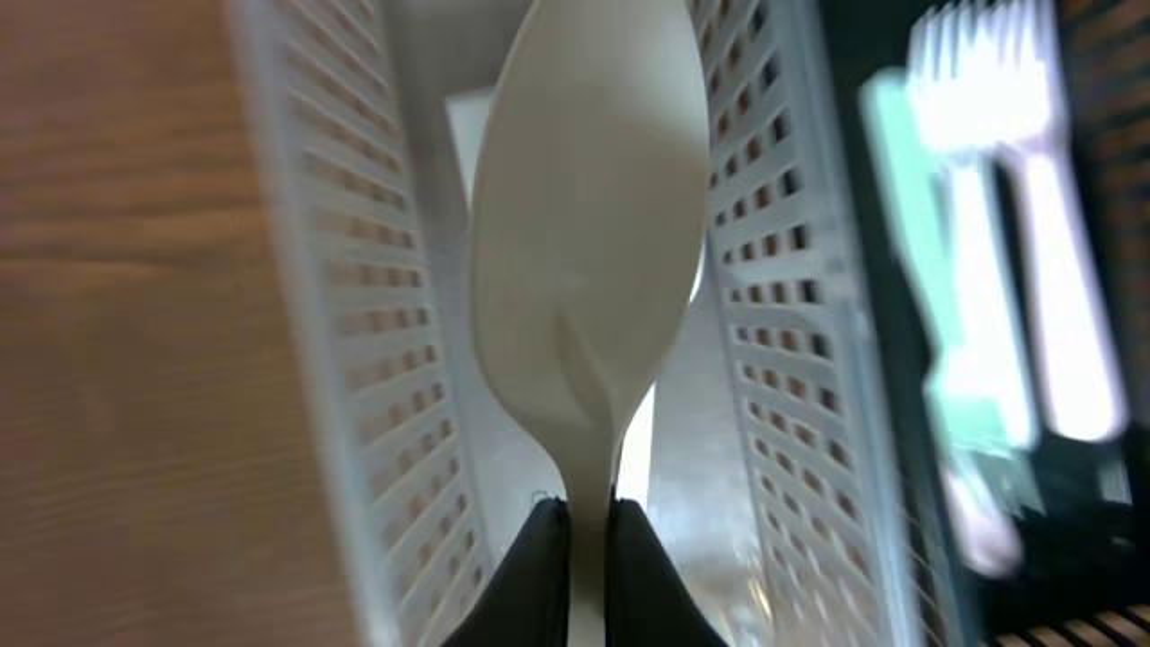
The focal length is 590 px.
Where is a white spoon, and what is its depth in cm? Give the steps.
Pixel: (588, 207)
Opposite edges: (473, 290), (682, 313)
Apparent size = √((682 - 473)² + (313 - 290)²) = 210 px
Actual size ≈ 3.0 cm
Depth = focal length × actual size / apparent size = 590 × 3.0 / 210 = 8.4 cm
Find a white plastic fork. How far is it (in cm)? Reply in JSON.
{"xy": [1084, 398], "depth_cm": 21.0}
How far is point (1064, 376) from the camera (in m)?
0.210
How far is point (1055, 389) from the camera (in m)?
0.211
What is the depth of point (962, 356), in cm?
21.2
